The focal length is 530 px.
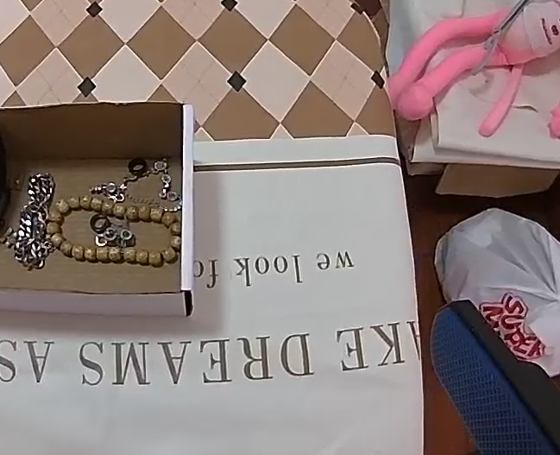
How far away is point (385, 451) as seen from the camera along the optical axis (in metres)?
0.334

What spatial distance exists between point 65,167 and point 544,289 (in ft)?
2.121

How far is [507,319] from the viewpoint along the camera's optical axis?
0.679 meters

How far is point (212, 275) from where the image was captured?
0.358 metres

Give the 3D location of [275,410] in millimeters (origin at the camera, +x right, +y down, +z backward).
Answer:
(0, 120, -334)

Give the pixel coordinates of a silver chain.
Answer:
(34, 220)

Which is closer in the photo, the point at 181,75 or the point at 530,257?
the point at 181,75

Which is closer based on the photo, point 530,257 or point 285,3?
point 285,3

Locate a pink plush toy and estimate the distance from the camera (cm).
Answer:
(525,40), 74.5 cm

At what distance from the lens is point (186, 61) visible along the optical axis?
415 mm

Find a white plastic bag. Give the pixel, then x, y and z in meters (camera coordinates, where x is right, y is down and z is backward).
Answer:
[525,290], at (0.349, 0.098, -0.701)

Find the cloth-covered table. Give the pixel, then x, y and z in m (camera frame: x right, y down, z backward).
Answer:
[300, 221], at (0.015, -0.004, -0.382)

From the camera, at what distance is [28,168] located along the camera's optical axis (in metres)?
0.359

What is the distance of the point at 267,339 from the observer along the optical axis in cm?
34.9

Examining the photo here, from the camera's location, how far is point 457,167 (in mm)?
770

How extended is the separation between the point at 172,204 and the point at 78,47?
166 mm

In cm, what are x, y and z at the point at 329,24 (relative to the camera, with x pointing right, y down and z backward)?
(4.7, -17.8, -45.0)

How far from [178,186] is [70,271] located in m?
0.097

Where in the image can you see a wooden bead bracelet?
[115,230]

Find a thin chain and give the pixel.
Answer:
(145, 178)

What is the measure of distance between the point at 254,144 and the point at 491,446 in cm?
33.0

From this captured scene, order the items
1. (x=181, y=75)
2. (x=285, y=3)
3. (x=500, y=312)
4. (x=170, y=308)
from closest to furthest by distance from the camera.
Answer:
(x=170, y=308) < (x=181, y=75) < (x=285, y=3) < (x=500, y=312)

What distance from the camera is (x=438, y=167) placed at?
0.876m
